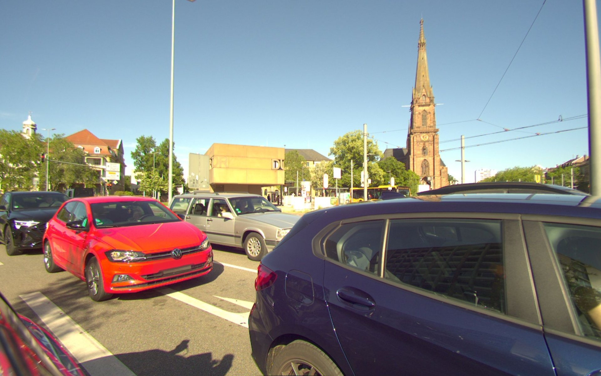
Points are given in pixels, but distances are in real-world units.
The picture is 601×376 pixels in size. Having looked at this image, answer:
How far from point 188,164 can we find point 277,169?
86.1 ft

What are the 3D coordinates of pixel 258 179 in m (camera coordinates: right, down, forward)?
(-4.73, -0.91, 39.50)

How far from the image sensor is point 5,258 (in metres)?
7.49

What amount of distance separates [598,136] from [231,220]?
7.95 m

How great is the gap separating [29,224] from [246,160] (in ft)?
104

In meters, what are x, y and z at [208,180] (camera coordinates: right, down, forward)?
(-4.32, -0.28, 15.34)

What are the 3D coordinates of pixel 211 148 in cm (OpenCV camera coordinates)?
(-1070, -474, 3949)

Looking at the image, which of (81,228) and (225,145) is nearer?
(81,228)

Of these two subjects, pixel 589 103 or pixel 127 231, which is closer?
pixel 127 231

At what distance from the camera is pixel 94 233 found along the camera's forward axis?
4.47 meters

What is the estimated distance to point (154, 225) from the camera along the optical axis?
4.96 meters

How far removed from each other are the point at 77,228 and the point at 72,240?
0.29 metres

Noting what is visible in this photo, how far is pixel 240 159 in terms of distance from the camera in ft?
127

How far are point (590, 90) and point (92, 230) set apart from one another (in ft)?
31.8

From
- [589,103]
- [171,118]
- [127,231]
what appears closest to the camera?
[127,231]

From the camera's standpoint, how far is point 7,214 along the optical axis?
8.22 m

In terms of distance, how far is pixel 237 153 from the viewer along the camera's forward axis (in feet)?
126

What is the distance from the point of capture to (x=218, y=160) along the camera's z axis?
37684 mm

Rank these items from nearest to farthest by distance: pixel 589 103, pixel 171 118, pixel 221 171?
pixel 589 103 < pixel 171 118 < pixel 221 171

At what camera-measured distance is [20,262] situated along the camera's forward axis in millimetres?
7045

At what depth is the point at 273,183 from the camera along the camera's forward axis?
40244 millimetres

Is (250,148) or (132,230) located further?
(250,148)

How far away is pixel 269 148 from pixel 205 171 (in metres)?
25.3
